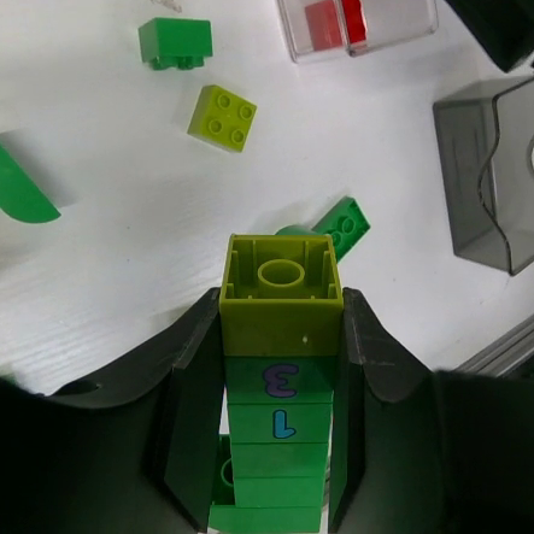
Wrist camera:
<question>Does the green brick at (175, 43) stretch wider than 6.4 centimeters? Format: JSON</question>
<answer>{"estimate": false}</answer>
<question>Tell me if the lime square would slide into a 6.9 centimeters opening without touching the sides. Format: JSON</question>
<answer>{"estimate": true}</answer>
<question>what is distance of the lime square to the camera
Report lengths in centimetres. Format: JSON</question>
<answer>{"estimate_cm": 28.8}</answer>
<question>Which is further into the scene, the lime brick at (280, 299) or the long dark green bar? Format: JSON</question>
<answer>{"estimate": "long dark green bar"}</answer>
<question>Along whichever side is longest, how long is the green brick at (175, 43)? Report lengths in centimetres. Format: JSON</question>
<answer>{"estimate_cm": 4.0}</answer>
